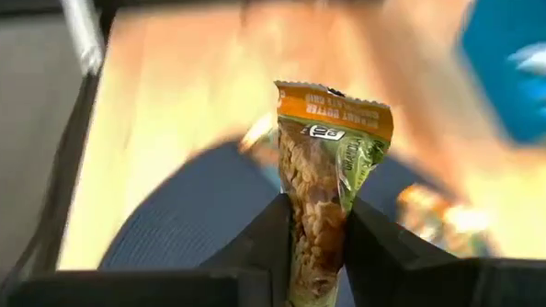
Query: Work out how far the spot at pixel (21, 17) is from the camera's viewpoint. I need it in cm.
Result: Approx. 44.4 centimeters
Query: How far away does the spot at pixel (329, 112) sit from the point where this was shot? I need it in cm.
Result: Approx. 9.1 centimeters
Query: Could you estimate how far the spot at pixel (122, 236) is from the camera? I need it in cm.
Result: Approx. 28.7 centimeters
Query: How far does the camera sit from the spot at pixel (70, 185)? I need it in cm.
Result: Approx. 31.6 centimeters
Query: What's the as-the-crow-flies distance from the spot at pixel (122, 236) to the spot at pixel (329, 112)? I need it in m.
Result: Approx. 0.269 meters
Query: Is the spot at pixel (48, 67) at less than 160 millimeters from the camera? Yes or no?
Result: No
